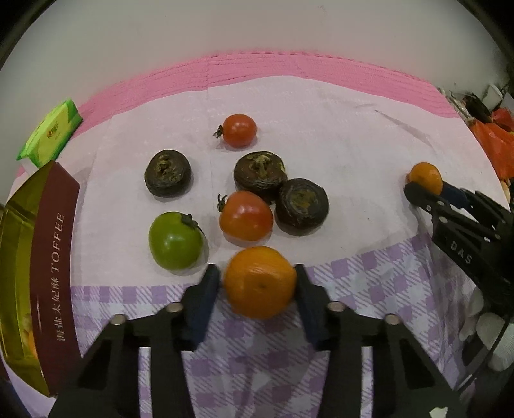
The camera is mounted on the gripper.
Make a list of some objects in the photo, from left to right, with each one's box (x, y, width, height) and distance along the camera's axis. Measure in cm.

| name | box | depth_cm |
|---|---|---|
| dark brown mangosteen | [144, 150, 47, 48] | 13.7 |
| green tomato | [148, 212, 55, 58] | 10.5 |
| red tomato | [214, 114, 43, 34] | 15.5 |
| red tomato | [218, 191, 55, 50] | 11.6 |
| dark brown mangosteen | [234, 151, 53, 53] | 13.4 |
| dark brown mangosteen | [276, 178, 53, 53] | 12.6 |

